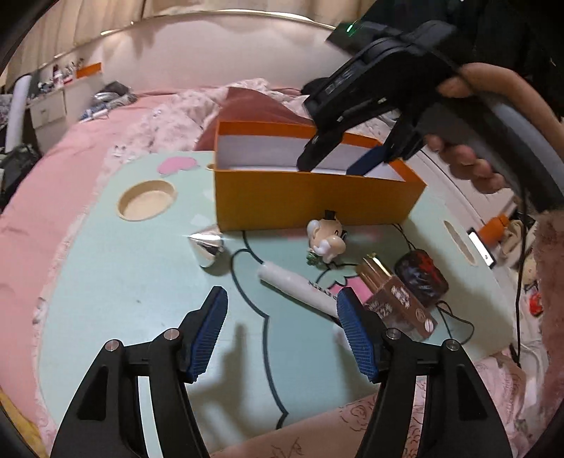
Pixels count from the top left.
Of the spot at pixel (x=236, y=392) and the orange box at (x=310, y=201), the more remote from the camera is the orange box at (x=310, y=201).
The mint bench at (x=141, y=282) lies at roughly 5.9 in from the camera.
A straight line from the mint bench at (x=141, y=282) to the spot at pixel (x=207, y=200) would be 4.6 in long.
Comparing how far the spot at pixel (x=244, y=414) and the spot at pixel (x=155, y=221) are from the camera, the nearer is the spot at pixel (x=244, y=414).
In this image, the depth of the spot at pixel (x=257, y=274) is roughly 7.0 in.
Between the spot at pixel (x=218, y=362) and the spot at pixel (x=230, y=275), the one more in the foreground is the spot at pixel (x=218, y=362).
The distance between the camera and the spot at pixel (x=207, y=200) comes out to 9.1 in.
